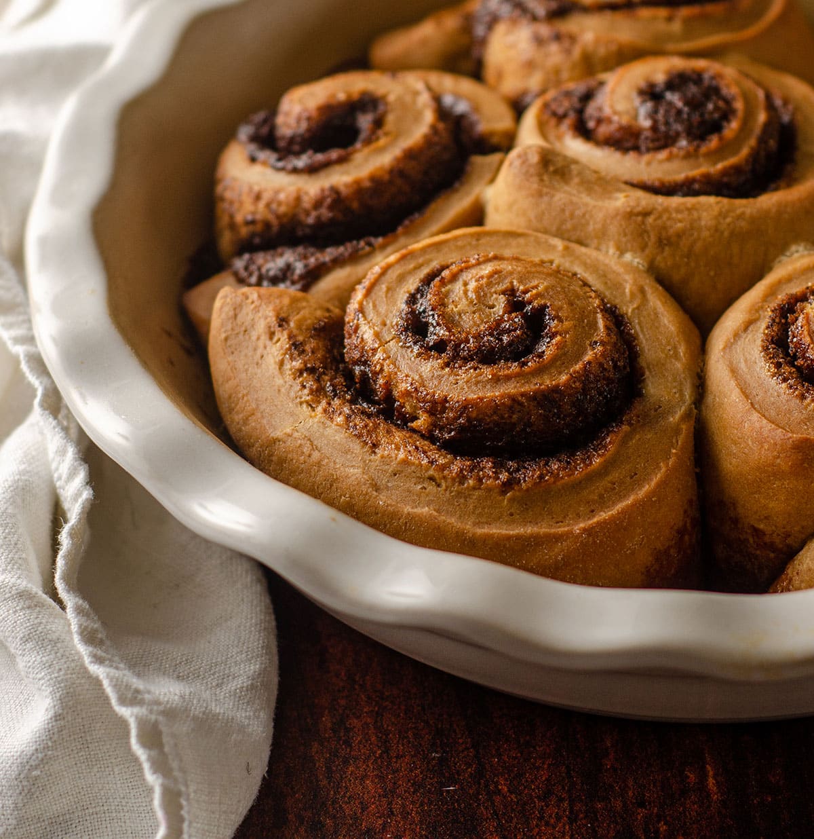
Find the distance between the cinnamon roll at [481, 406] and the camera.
274 mm
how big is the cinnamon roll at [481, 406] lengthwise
95 mm
